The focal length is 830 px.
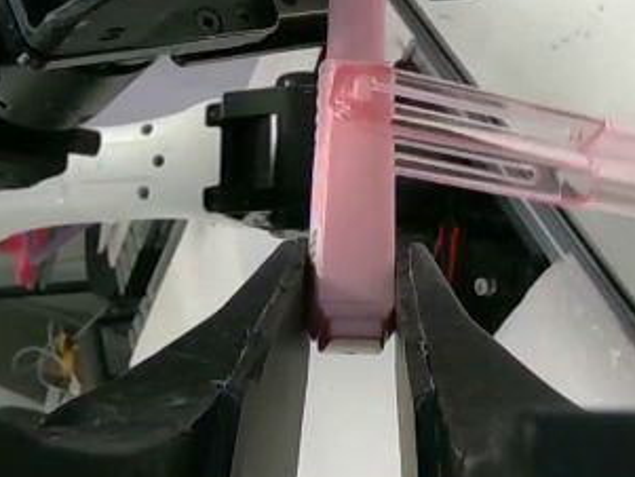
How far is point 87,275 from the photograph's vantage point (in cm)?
188.3

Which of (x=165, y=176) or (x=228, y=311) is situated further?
(x=165, y=176)

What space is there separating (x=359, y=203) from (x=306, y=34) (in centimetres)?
8.6

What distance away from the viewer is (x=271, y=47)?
199 millimetres

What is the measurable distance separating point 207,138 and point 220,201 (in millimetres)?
37

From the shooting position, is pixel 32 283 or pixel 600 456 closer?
pixel 600 456

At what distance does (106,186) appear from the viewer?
460 mm

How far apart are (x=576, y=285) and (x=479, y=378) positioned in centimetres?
35.1

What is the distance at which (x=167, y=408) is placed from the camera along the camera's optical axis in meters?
0.079

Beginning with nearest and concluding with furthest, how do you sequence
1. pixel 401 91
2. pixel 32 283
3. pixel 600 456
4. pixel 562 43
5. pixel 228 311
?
pixel 600 456
pixel 228 311
pixel 401 91
pixel 562 43
pixel 32 283

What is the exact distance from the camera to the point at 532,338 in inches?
17.41

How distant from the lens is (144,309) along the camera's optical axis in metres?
1.016

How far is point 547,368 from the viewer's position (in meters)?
0.431

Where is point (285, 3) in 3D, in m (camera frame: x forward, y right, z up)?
(0.195, -0.008, 0.056)

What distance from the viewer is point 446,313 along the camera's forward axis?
10.6cm

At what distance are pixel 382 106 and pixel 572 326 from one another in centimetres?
31.3

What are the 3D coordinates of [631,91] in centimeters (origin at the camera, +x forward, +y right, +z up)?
(39.8, 15.7, 7.3)

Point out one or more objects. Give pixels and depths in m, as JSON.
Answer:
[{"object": "pink pen", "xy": [351, 129], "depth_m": 0.134}]
